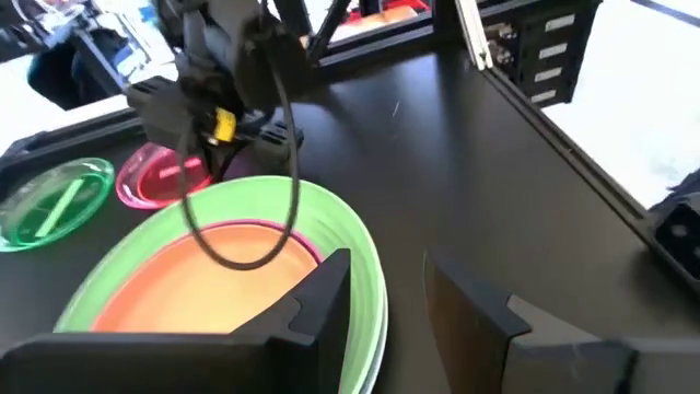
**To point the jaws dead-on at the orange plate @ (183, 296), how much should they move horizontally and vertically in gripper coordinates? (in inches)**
left by 6.1 inches / down by 4.8 inches

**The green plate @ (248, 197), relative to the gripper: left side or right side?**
left

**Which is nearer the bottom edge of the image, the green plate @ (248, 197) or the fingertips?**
the fingertips

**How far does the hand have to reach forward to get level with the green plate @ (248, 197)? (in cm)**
about 20.7 centimetres

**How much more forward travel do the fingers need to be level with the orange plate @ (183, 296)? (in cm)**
about 15.4 centimetres

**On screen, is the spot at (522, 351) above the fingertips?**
no

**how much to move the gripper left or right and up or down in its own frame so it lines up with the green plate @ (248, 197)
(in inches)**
left by 4.2 inches / down by 2.1 inches

